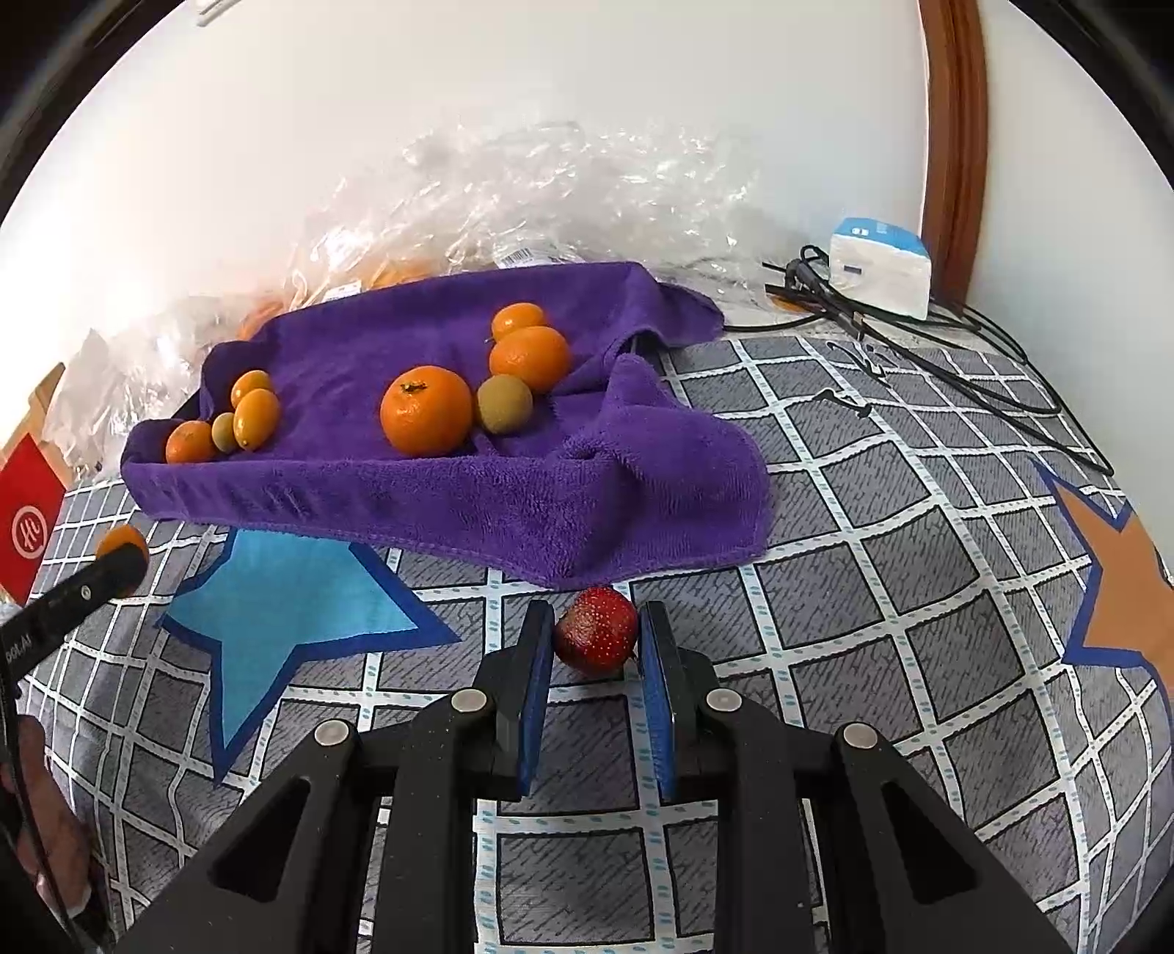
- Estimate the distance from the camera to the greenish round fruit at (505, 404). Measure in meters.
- 0.189 m.
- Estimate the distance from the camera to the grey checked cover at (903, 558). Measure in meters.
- 0.133 m.
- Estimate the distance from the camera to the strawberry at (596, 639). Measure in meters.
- 0.110 m.
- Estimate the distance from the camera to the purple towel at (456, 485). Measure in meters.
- 0.141 m.
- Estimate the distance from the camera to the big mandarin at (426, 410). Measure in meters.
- 0.173 m.
